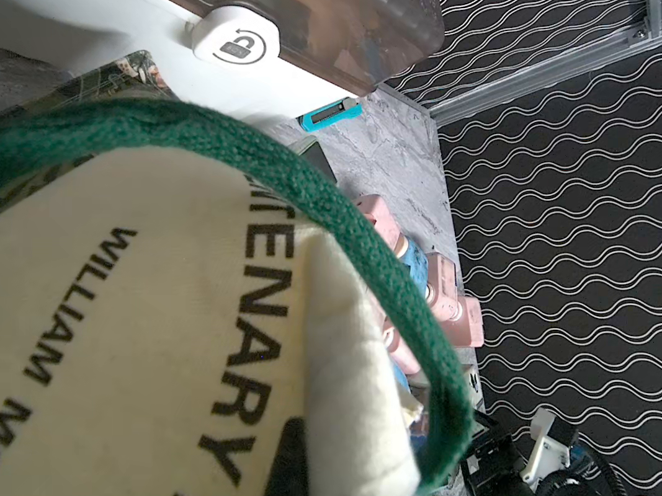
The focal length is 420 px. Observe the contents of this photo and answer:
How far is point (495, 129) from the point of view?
90.5 centimetres

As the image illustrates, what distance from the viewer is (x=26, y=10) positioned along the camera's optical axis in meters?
0.220

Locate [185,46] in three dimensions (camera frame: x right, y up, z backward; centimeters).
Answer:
(-9.8, 12.8, -26.9)

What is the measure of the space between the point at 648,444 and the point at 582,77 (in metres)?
0.626

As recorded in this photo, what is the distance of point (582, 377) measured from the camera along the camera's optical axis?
79.3cm

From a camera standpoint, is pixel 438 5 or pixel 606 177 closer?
pixel 438 5

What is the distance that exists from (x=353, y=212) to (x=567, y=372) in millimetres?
857

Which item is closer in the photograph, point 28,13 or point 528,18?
point 28,13

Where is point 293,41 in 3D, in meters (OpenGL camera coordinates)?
(-0.026, 0.135, -0.279)

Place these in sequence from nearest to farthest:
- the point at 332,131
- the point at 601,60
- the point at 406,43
the point at 406,43, the point at 332,131, the point at 601,60

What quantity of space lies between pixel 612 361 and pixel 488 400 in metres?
0.244

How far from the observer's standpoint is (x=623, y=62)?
0.760m

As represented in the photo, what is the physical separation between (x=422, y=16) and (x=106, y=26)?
0.700ft

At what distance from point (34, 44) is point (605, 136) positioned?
88.2cm

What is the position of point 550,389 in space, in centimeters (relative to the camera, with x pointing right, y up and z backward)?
(41.8, -25.1, -82.6)

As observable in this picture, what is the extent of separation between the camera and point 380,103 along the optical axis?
0.718 metres

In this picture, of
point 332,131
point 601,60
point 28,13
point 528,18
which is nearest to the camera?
point 28,13

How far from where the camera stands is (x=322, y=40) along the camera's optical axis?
28.6 cm

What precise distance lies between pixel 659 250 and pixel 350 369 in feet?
2.787

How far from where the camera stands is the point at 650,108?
0.735 m

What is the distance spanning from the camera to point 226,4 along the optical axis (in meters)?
0.232

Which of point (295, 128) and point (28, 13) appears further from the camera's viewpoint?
point (295, 128)

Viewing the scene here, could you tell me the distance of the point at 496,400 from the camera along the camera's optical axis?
887 mm
